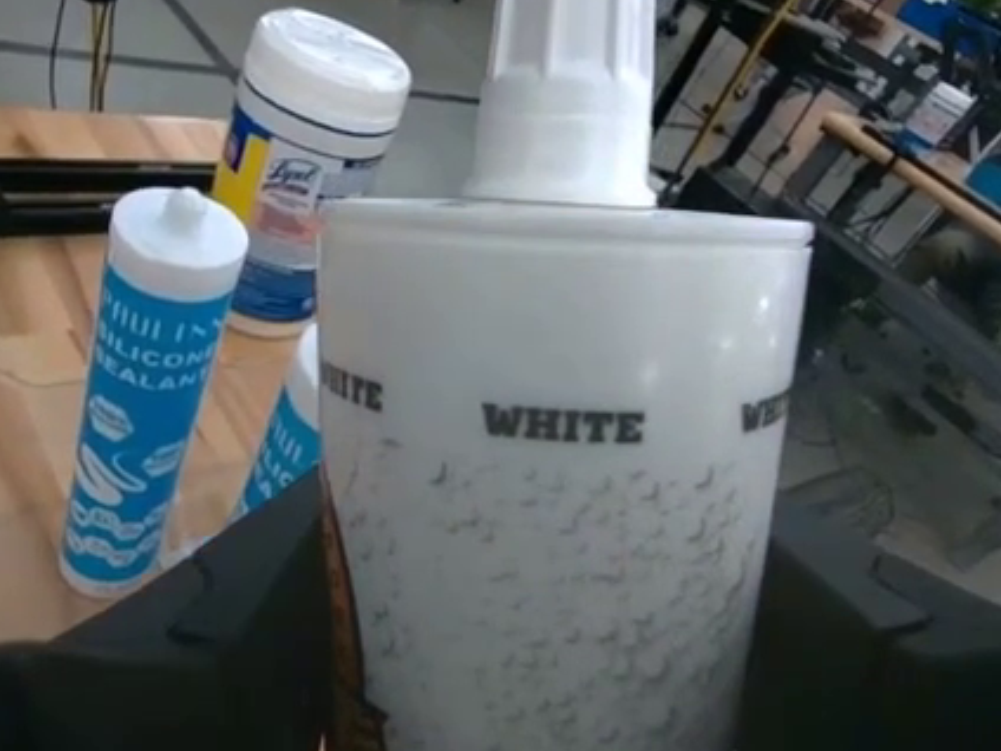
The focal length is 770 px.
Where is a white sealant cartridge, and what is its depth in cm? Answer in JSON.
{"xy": [560, 520], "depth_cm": 6.5}
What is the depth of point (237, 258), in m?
0.277
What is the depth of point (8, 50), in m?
2.508
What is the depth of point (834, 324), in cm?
228.9
